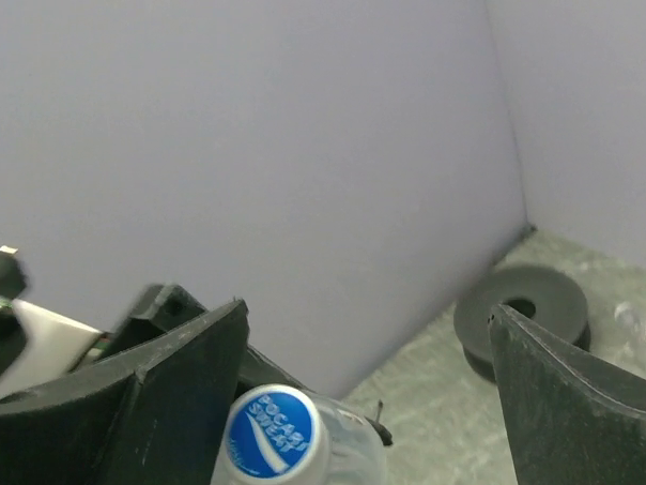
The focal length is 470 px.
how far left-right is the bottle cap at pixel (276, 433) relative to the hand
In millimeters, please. left: 25
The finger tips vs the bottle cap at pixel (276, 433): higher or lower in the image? higher
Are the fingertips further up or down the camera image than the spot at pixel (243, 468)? up
